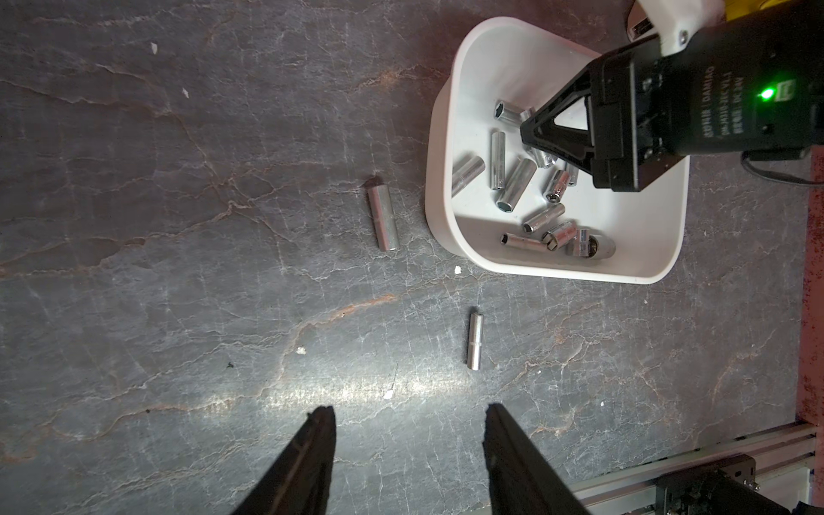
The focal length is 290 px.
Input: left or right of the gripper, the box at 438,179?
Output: Right for the box at 438,179.
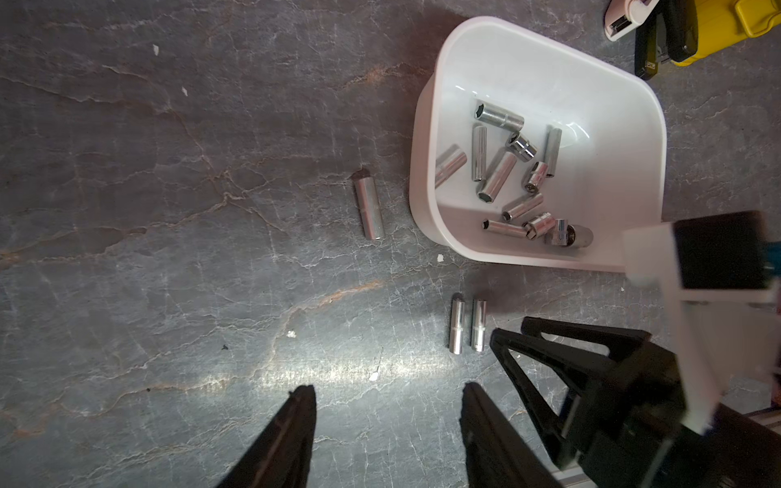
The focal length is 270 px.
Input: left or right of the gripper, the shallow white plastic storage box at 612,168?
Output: Right for the shallow white plastic storage box at 612,168.
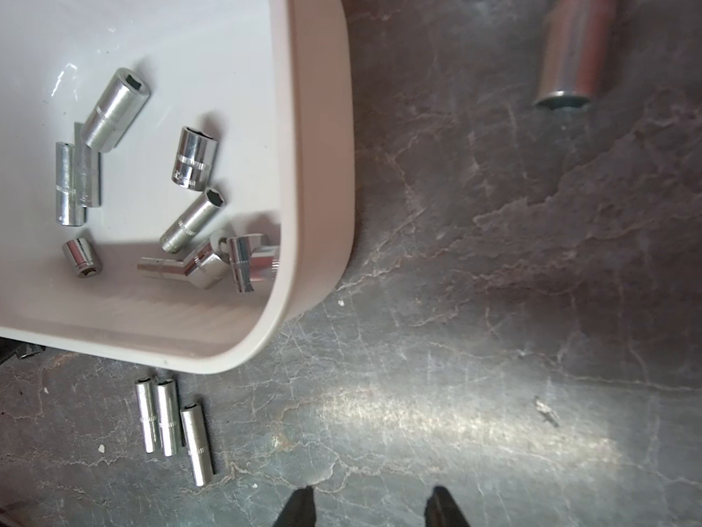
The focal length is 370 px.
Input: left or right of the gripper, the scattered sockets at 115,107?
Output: Left for the scattered sockets at 115,107.
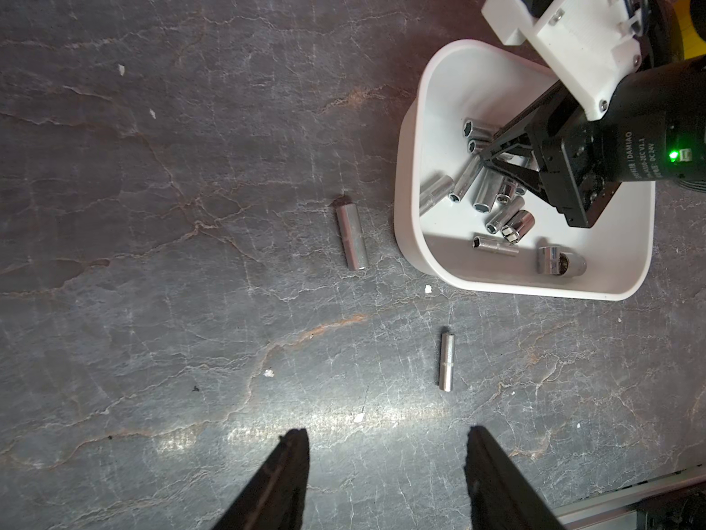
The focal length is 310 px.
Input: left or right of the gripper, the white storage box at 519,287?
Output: Right for the white storage box at 519,287.
